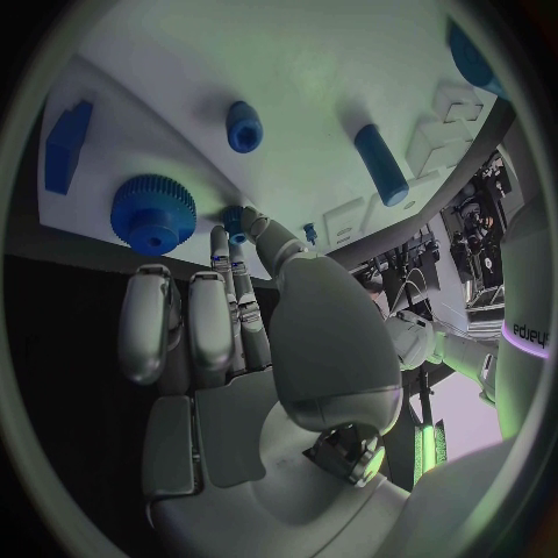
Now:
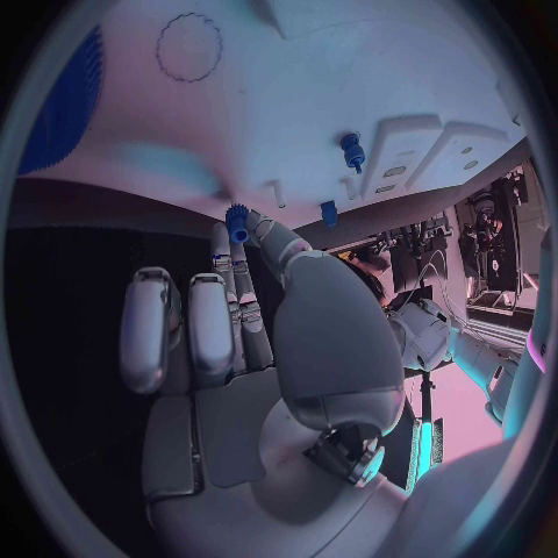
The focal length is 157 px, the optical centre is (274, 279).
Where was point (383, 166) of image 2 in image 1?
[334, 231]
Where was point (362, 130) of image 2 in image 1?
[314, 220]
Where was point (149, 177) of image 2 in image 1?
[200, 255]
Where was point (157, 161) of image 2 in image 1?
[207, 248]
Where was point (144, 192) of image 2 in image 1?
[194, 261]
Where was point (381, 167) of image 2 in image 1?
[333, 232]
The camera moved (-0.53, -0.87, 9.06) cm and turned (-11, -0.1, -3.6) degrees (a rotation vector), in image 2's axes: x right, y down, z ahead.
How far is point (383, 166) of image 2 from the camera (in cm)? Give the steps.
Same point in image 1: (334, 231)
Lens distortion: too large to triangulate
Estimated depth ≈ 10.3 cm
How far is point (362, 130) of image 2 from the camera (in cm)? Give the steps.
Same point in image 1: (314, 220)
Lens distortion: too large to triangulate
Estimated depth ≈ 7.6 cm
